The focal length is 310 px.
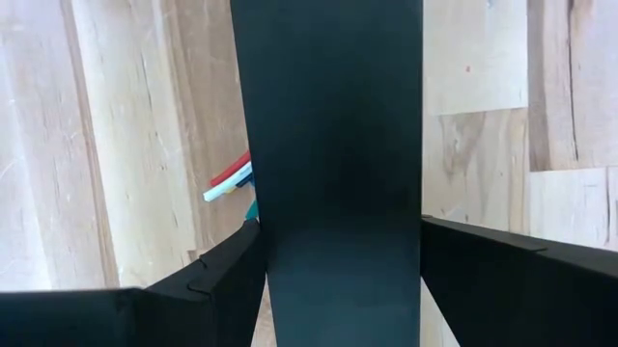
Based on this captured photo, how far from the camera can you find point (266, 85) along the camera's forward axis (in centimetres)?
8.6

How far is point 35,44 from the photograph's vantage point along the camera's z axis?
167 mm

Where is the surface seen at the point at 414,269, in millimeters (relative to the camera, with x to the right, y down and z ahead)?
(31, 28, 95)

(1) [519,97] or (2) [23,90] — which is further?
(2) [23,90]

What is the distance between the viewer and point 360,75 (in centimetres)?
8.2

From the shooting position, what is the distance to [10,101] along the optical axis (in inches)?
6.78

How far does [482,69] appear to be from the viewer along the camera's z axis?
146 mm

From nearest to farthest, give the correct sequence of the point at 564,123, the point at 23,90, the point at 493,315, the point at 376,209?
1. the point at 493,315
2. the point at 376,209
3. the point at 564,123
4. the point at 23,90

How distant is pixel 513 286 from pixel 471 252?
12 mm

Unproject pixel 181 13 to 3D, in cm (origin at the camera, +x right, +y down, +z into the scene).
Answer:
(-6.6, -8.2, 15.7)

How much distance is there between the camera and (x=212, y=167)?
0.17m

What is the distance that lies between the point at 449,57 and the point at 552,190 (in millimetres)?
81

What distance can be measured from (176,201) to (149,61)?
0.07 m

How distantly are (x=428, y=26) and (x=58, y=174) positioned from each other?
212 mm

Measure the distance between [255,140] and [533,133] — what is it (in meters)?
0.13

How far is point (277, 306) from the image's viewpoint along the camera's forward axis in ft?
0.34

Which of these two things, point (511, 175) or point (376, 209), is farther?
point (511, 175)

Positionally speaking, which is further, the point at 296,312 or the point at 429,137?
the point at 429,137

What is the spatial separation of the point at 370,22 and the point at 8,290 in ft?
0.82

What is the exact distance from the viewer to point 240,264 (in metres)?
0.07

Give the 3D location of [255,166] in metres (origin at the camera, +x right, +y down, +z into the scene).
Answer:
(-0.016, -0.003, 0.092)

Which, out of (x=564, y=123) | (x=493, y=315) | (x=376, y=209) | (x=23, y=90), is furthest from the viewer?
(x=23, y=90)

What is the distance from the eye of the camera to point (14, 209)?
0.18 meters
